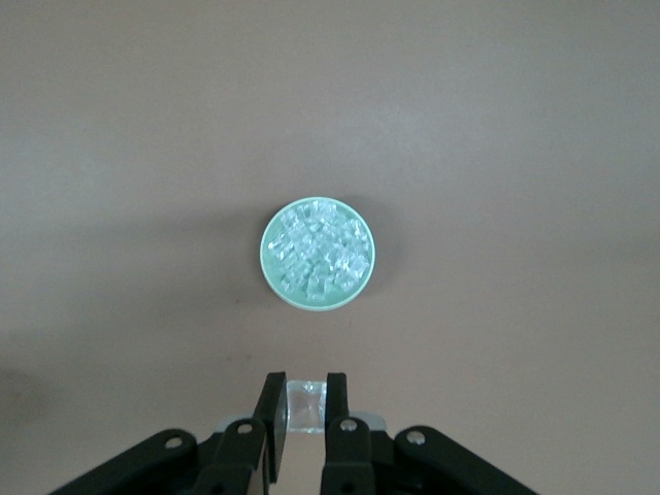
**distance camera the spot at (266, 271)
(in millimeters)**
474 mm

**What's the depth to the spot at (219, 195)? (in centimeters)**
50.6 cm

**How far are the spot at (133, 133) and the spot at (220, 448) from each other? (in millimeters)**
481 mm

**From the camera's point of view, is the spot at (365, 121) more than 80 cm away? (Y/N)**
N

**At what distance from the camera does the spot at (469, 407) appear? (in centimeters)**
56.3 cm

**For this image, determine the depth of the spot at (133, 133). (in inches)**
19.3 in

